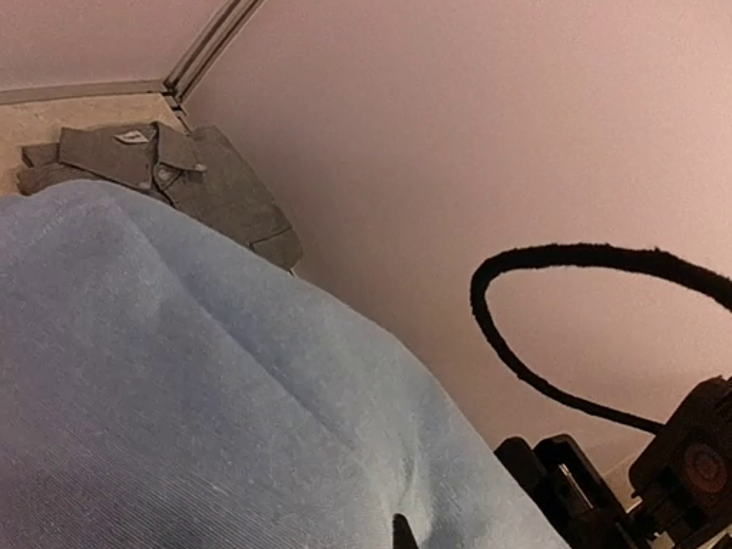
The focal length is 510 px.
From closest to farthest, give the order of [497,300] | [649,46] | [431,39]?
[649,46] < [431,39] < [497,300]

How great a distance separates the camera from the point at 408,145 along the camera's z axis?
1.879 feet

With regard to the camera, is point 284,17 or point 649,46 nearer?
point 649,46

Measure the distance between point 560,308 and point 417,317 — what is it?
178 millimetres

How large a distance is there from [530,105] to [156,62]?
1.561ft

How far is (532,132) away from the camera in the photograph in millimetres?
510

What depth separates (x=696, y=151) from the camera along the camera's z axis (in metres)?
0.439

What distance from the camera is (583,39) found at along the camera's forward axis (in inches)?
18.00

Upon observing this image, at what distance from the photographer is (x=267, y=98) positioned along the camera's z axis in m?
0.632

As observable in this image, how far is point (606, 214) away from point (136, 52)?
58.6 cm

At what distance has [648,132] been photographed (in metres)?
0.457

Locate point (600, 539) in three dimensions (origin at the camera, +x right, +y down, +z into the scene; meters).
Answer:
(0.079, 0.088, 0.140)

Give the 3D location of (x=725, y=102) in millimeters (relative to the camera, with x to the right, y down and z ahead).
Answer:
(372, -180, 412)

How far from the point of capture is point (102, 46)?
49.2 centimetres

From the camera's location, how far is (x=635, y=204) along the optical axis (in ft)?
1.590

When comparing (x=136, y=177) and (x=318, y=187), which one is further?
(x=318, y=187)

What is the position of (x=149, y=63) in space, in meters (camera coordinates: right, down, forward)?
(-0.285, -0.280, 0.589)

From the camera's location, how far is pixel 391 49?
0.547 metres

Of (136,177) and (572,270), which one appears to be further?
(572,270)

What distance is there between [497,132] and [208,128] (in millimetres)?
339

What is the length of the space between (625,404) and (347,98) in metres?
0.505

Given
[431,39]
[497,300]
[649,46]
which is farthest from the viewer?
[497,300]

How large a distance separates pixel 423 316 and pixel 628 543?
0.490 m
